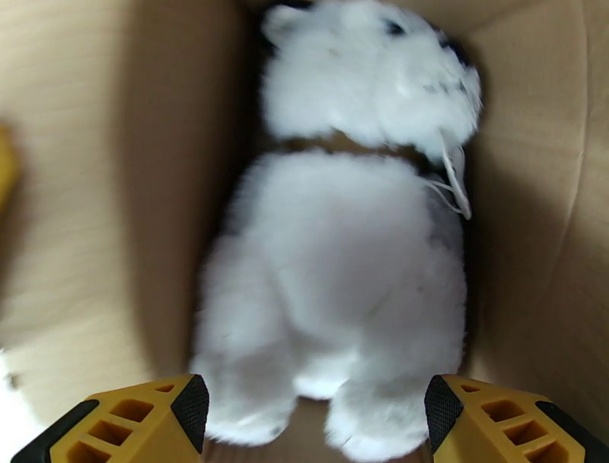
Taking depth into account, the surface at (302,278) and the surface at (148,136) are 0.07 metres apart.
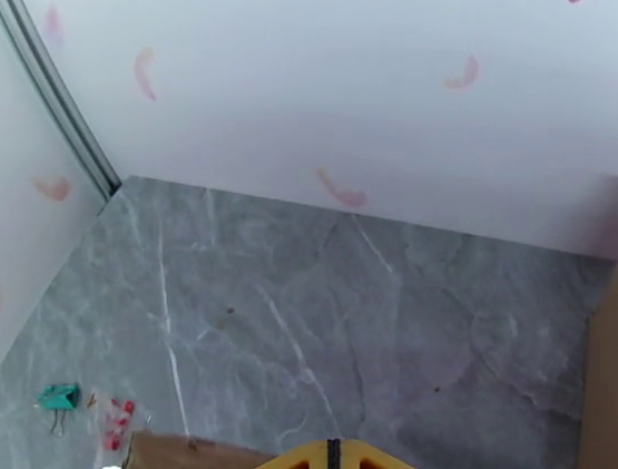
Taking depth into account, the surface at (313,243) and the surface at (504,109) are 0.25 metres apart.
